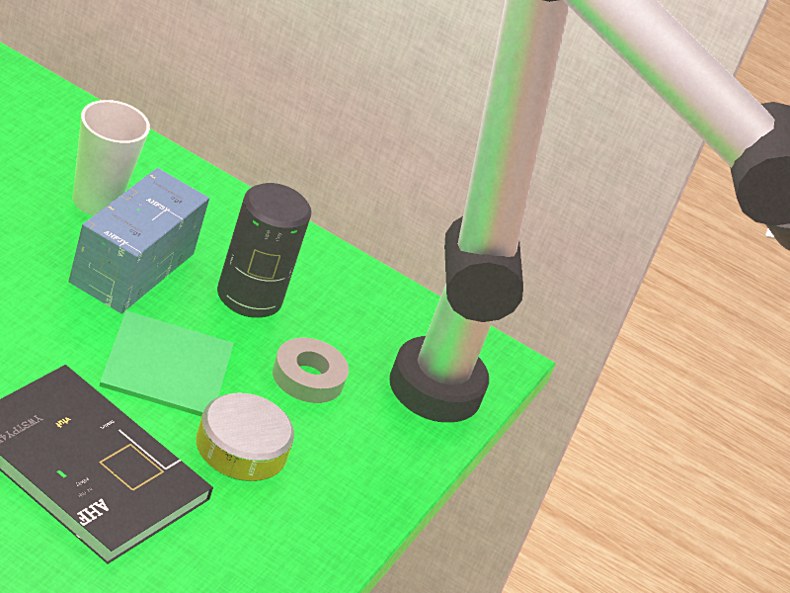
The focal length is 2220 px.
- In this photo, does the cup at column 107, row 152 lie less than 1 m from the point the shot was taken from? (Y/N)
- N.
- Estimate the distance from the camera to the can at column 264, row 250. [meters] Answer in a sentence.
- The z-distance from the camera to the can at column 264, row 250 is 2.10 m.
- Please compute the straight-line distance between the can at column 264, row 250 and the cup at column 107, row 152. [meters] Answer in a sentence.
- The distance of the can at column 264, row 250 from the cup at column 107, row 152 is about 0.19 m.
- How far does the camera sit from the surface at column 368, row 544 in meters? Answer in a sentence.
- The depth of the surface at column 368, row 544 is 1.96 m.
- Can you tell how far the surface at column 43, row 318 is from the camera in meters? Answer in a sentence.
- The surface at column 43, row 318 has a depth from the camera of 2.07 m.
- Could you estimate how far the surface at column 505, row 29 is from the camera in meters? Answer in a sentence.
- Looking through the camera, the surface at column 505, row 29 is about 1.87 m away.
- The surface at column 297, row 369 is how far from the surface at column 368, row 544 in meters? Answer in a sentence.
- Measured point to point, the surface at column 368, row 544 and the surface at column 297, row 369 are 0.21 m apart.
